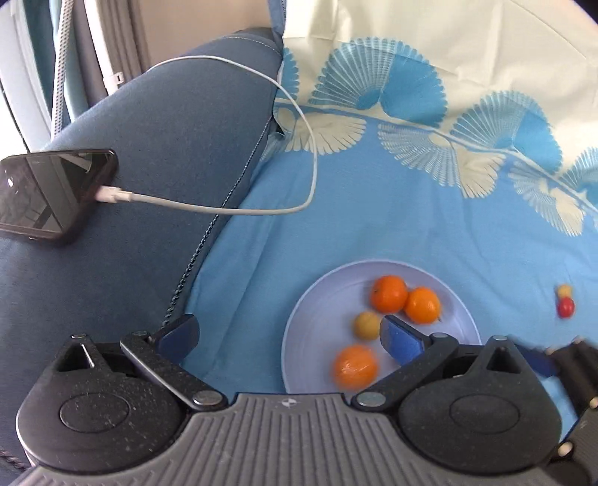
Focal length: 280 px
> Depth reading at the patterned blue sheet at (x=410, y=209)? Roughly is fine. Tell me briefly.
Maybe 34 cm.
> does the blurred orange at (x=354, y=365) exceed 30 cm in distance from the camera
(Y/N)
N
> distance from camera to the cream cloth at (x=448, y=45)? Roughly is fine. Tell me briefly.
Roughly 32 cm.
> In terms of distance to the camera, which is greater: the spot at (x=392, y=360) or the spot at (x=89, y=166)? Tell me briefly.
Farther: the spot at (x=392, y=360)
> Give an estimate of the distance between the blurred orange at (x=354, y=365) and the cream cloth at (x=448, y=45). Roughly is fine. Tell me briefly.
51 cm or so.
